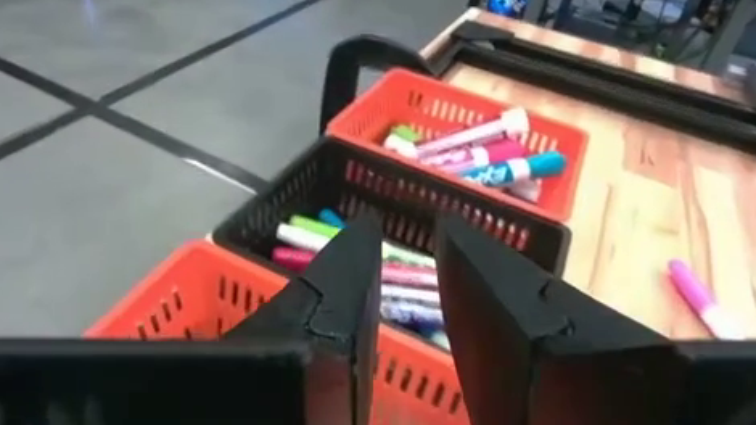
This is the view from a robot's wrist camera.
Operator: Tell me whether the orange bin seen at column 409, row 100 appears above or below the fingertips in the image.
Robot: above
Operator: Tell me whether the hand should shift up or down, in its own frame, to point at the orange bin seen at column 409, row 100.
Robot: down
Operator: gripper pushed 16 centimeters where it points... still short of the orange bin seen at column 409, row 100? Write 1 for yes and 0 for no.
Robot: 1
